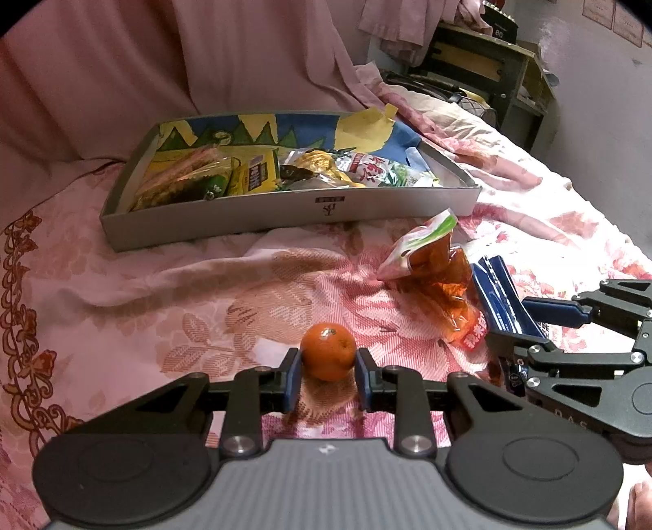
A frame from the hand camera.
### Is the surface at (192, 86) nearer to the camera than the surface at (387, 270), or the other way round? Return JSON.
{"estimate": "surface at (387, 270)"}

### What is the true 3D distance from the surface at (368, 334) to the surface at (249, 199)? [millimeters] Roughly is fine. Return JSON.
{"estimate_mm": 128}

### Which has the larger depth value, the surface at (159, 356) or the surface at (450, 277)? Return JSON.
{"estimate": "surface at (450, 277)"}

### Estimate the true distance between the surface at (450, 277) and the surface at (159, 356). [millimeters] Roughly is fine. Return JSON.
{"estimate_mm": 209}

### Say the depth of the surface at (249, 199). [millimeters] Roughly is fine. Return JSON.
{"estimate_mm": 211}

### Estimate how far from the lens the surface at (368, 334) is. [millimeters] Roughly is fine. Return JSON.
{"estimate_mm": 197}

